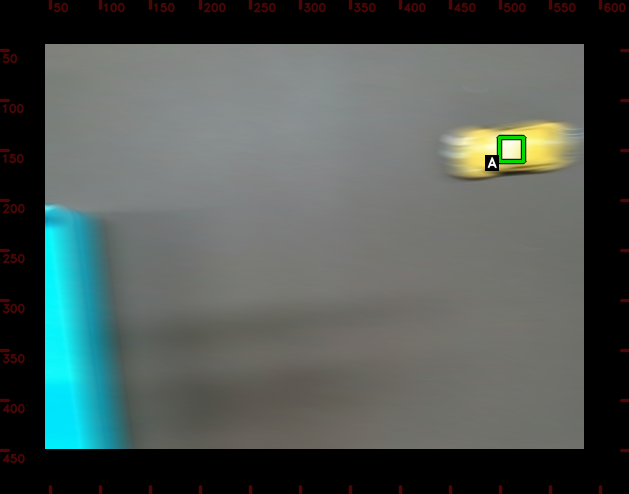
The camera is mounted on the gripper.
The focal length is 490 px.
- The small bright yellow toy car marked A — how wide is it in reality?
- 44mm
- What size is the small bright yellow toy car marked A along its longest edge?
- 128mm
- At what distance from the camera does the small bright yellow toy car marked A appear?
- 495mm
